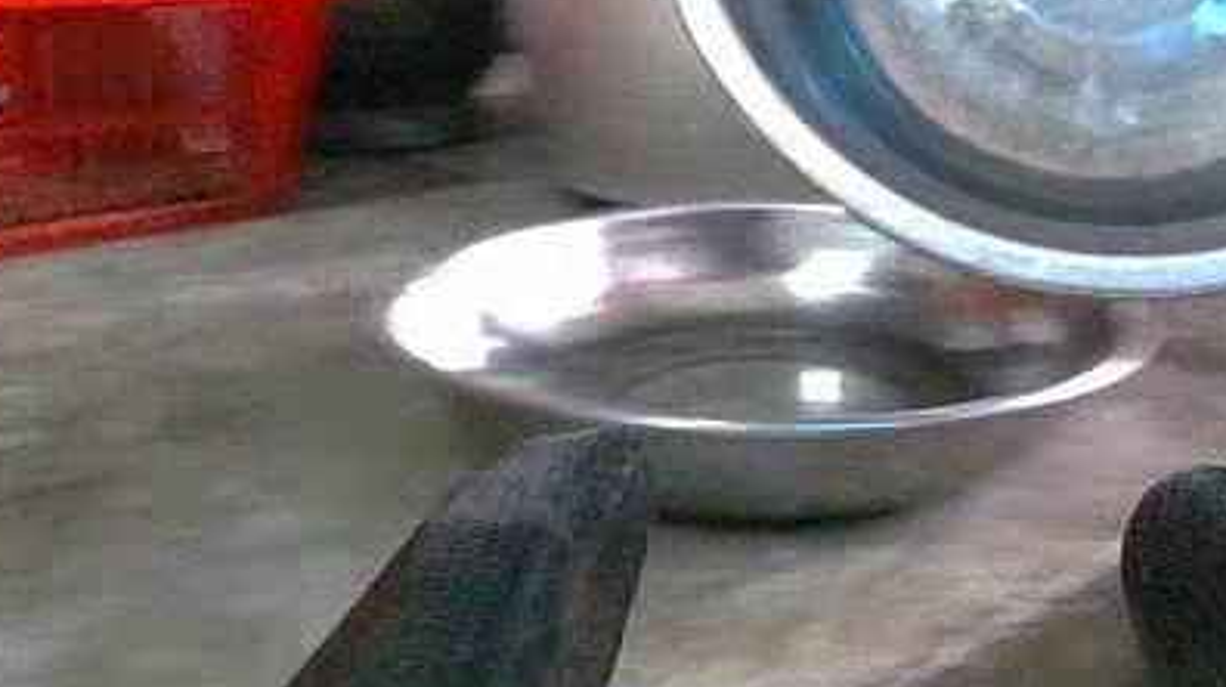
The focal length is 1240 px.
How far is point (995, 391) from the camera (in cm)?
29.1
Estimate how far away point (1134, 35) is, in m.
0.22
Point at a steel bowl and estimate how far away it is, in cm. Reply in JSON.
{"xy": [806, 369], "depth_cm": 30.9}
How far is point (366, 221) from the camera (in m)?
0.46
